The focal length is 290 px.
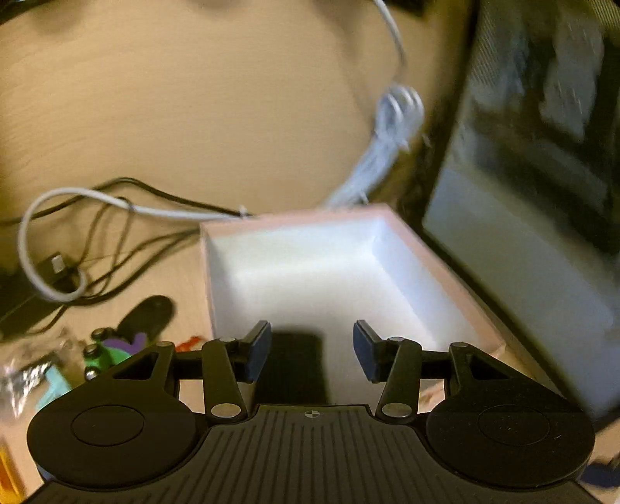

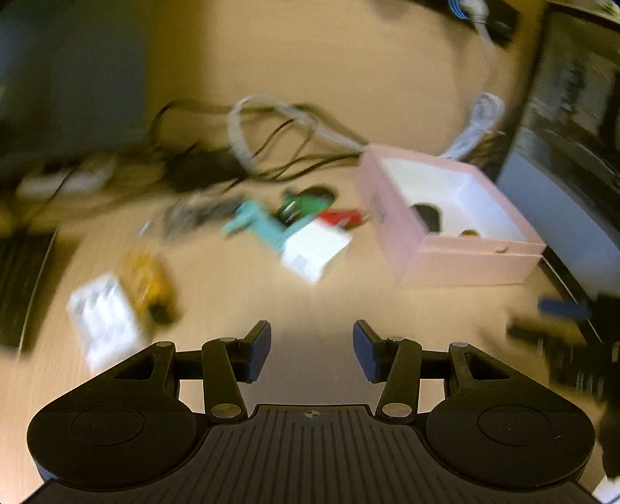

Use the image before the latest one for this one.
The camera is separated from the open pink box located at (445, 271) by 9.7in.
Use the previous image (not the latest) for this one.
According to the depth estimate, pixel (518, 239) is 9.6in from the camera.
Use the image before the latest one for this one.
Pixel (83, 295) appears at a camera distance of 8.8in.
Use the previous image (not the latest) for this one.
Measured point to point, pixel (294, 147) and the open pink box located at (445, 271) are 8.2in apart.
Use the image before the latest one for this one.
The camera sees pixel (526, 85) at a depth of 7.7in.
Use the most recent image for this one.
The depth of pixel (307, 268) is 10.4in.
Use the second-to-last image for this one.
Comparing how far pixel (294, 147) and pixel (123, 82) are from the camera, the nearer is pixel (123, 82).
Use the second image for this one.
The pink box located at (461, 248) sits 9.9in from the camera.
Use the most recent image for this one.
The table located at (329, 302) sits 9.9in from the camera.
